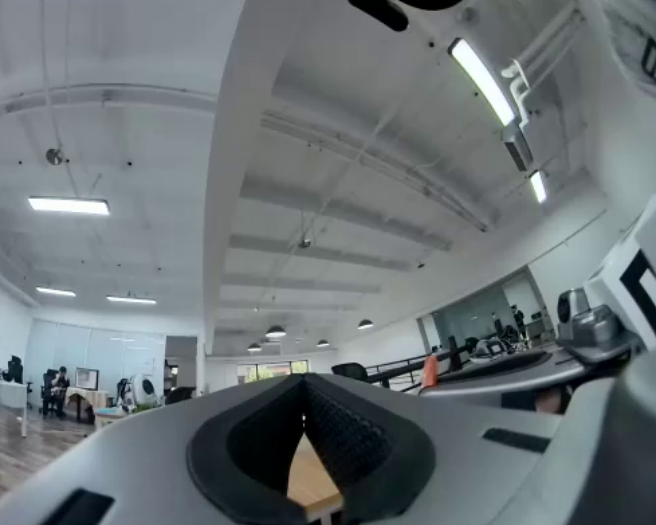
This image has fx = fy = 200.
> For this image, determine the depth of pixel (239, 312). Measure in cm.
Maybe 643.5 cm.
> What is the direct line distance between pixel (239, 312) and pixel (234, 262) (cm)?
Somewhere around 265.7 cm.
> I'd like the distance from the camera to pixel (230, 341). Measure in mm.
It's 6303 mm away.
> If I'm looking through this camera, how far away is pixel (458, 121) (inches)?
95.3 in, roughly.
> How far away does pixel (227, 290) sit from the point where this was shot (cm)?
Looks like 541.2 cm.
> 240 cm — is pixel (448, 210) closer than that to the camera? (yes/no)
No.
